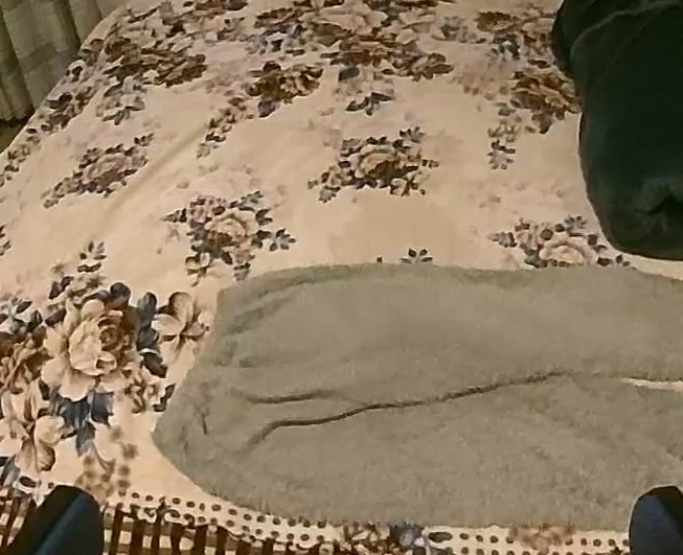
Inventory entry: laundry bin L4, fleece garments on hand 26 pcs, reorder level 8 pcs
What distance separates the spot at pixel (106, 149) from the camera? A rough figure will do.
Maybe 4ft.
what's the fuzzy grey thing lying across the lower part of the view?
It's a grey fleece garment that looks like a pair of pants laid flat.
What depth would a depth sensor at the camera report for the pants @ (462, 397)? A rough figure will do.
Roughly 3ft from the viewpoint.
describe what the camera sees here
A fuzzy grey fleece garment lies on a bed with a cream floral cover, with a dark green plush bundle at the right, part of a curtain at the top left and two gripper tips at the bottom corners.
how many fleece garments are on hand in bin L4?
Bin L4 has 26 pcs on hand.
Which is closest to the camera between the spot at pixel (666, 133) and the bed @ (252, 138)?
The closer one is the spot at pixel (666, 133).
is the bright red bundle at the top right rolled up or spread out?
The bundle at the top right is dark green rather than bright red, and it looks bunched or rolled up.
